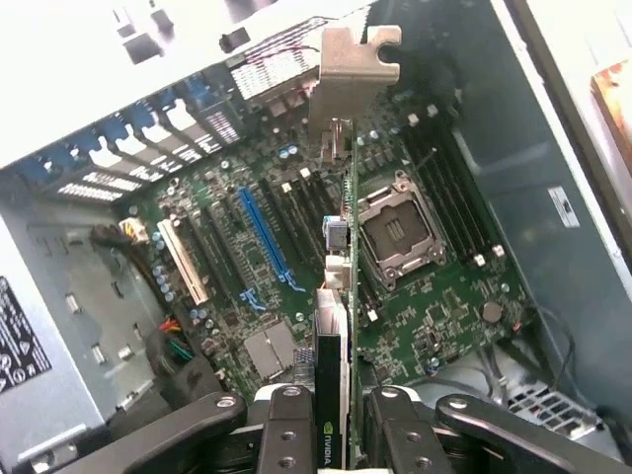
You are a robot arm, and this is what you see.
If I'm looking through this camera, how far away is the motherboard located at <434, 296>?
15.0 inches.
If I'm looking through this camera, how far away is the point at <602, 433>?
12.2 inches.
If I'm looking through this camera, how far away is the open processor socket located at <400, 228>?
14.9 inches.
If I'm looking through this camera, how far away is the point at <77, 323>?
10.0 inches.
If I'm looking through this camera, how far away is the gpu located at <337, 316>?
5.3 inches.
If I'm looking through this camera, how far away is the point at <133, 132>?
10.5 inches.
